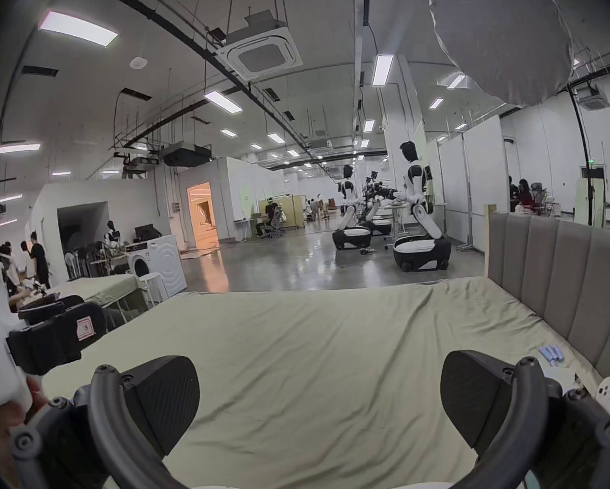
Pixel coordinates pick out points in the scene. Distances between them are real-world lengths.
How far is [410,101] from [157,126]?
6.891 m

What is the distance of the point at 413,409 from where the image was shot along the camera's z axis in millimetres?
344

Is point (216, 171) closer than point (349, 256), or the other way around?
point (349, 256)

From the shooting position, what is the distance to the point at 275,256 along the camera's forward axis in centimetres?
456.4

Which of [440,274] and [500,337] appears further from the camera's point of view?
[440,274]

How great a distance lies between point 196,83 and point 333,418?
23.899 feet

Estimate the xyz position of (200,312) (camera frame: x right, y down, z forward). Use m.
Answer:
(-0.558, 0.354, 1.040)

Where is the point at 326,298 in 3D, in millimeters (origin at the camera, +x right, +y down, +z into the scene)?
(104, 265, 1041)

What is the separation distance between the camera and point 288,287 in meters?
2.647

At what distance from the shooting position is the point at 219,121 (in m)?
7.883

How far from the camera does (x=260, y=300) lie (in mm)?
1129

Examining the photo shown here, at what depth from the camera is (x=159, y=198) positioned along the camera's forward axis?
6.955m

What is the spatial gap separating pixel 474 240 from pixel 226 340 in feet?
11.418

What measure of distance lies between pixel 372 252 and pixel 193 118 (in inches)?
328.54

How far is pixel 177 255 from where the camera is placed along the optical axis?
2.908 metres

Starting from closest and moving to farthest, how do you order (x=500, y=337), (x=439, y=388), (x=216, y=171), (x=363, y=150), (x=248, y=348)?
1. (x=439, y=388)
2. (x=500, y=337)
3. (x=248, y=348)
4. (x=216, y=171)
5. (x=363, y=150)

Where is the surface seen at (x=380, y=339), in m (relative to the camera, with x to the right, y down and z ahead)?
(0.242, 0.308, 0.634)

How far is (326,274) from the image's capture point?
9.608 ft

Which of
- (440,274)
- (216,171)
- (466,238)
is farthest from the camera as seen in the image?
(216,171)

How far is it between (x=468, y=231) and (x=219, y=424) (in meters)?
3.792

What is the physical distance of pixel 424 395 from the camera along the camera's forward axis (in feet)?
1.224

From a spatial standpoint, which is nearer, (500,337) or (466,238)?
(500,337)

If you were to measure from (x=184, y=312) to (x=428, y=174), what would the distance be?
8.868 feet
